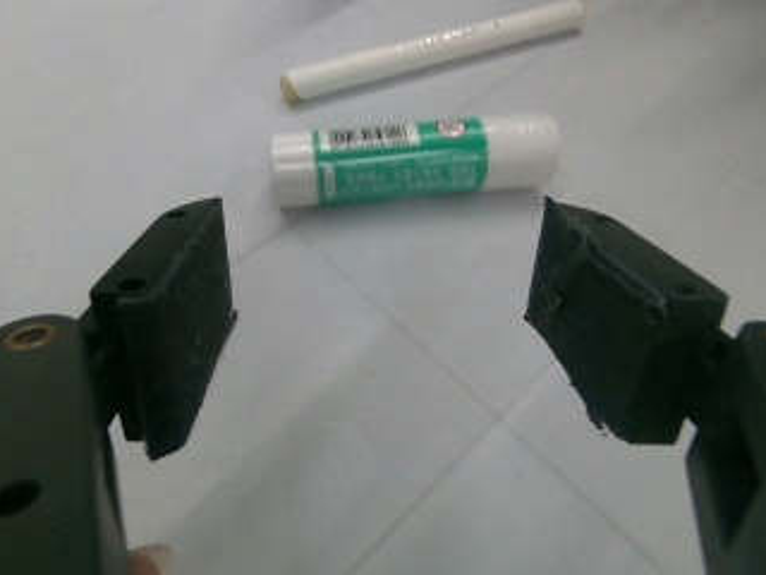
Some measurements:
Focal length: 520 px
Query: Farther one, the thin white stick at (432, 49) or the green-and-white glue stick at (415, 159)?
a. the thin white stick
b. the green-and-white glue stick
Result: a. the thin white stick
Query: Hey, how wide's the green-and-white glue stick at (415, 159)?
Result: 2.3 centimetres
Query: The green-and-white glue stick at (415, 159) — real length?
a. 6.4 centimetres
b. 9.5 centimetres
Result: b. 9.5 centimetres
